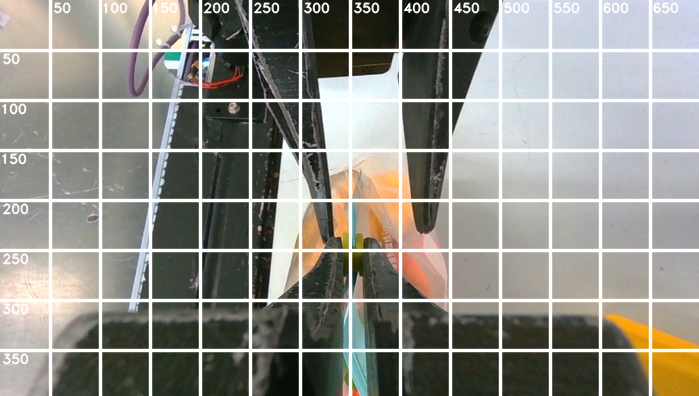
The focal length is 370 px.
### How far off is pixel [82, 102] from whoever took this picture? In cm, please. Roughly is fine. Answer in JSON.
{"estimate_cm": 46}

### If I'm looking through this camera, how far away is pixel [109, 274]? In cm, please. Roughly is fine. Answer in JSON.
{"estimate_cm": 40}

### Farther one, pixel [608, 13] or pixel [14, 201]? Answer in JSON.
{"estimate": "pixel [608, 13]"}

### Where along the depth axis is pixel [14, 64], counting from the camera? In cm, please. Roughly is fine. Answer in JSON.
{"estimate_cm": 47}

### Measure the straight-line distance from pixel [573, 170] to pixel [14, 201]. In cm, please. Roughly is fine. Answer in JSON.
{"estimate_cm": 66}

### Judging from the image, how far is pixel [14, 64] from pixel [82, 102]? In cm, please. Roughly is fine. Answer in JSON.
{"estimate_cm": 10}

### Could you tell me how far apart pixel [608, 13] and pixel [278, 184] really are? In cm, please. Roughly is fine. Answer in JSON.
{"estimate_cm": 55}

